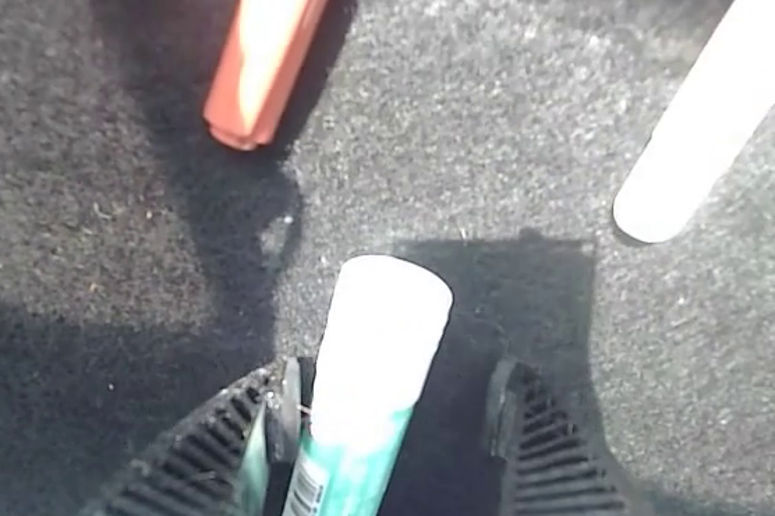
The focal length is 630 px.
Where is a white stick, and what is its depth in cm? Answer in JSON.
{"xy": [706, 123], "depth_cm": 10.6}
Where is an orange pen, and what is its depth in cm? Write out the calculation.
Pixel: (275, 39)
Edges: (230, 28), (304, 58)
Apparent size = sqrt((304 - 230)^2 + (58 - 28)^2) = 80 px
Real size ≈ 1.2 cm
Depth = focal length * real size / apparent size = 630 * 1.2 / 80 = 9.4 cm
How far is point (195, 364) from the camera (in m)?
0.133
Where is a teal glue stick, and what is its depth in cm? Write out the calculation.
Pixel: (357, 417)
Edges: (306, 422), (398, 453)
Apparent size = sqrt((398 - 306)^2 + (453 - 422)^2) = 97 px
Real size ≈ 1.9 cm
Depth = focal length * real size / apparent size = 630 * 1.9 / 97 = 12.3 cm
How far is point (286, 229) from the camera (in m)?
0.120
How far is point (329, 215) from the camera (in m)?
0.119
